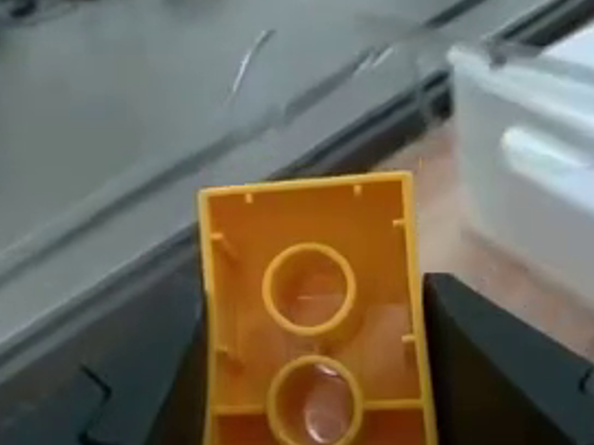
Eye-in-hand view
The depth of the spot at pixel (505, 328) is 89 millimetres.
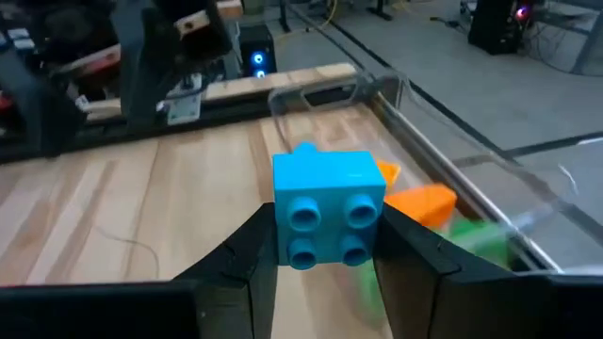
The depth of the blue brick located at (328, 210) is 90 millimetres.
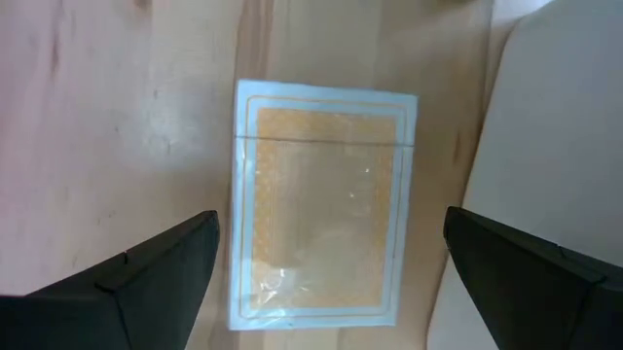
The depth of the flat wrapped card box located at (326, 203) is 120 millimetres.
